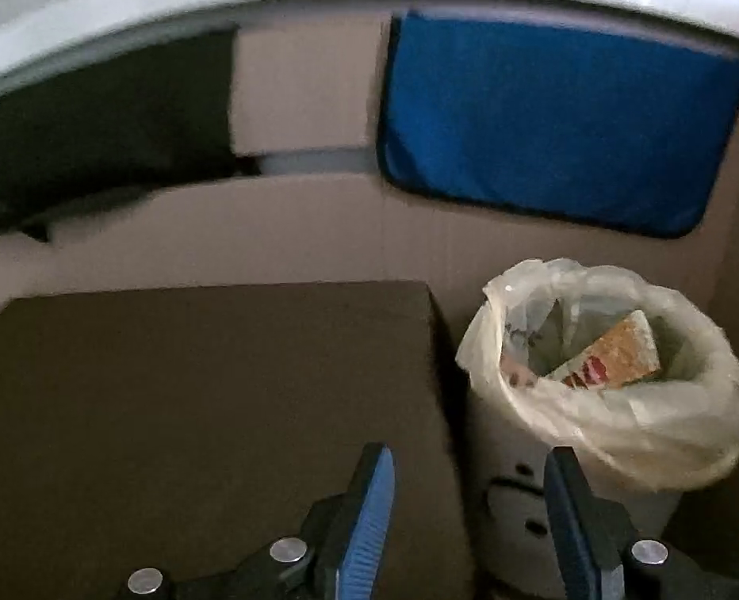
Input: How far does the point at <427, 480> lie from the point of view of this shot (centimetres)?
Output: Relative to the camera, the point at <427, 480> sits at a depth of 28.3 centimetres.
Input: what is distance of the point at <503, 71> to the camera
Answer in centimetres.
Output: The range from the camera to the point at <503, 71> is 40.8 centimetres.
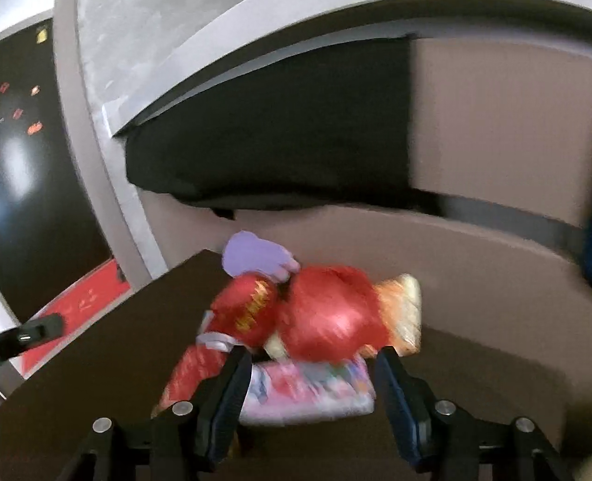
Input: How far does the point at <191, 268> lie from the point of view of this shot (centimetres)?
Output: Relative to the camera, the point at <191, 268> sits at a depth of 47.8 centimetres.
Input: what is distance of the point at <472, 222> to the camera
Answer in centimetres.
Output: The range from the camera to the point at <472, 222> is 21.5 centimetres.
